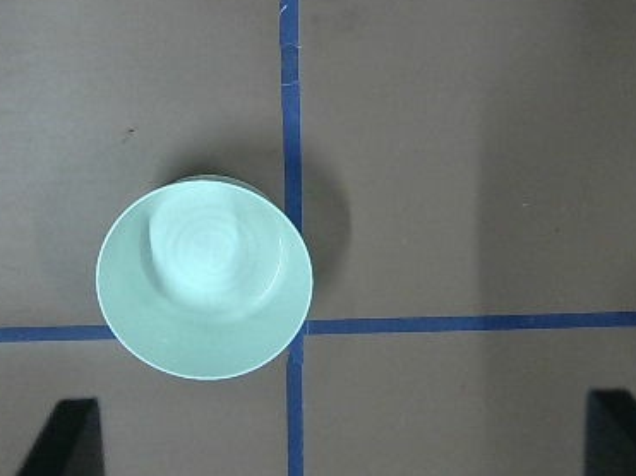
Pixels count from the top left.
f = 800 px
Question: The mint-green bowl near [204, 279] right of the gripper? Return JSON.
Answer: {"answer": false}

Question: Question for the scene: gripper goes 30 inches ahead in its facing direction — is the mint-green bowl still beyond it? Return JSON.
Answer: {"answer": false}

